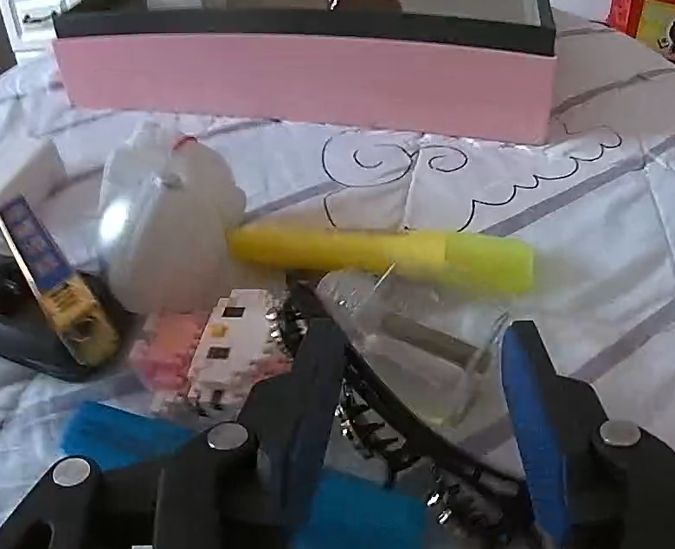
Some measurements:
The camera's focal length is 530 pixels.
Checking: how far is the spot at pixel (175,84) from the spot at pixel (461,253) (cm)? about 18.5 centimeters
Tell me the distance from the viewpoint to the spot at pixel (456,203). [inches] about 8.2 inches
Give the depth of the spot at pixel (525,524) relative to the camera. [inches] about 4.5 inches
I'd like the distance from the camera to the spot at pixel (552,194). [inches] about 8.1 inches
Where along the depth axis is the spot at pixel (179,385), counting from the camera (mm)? about 146 millimeters
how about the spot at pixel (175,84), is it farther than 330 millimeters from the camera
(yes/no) no
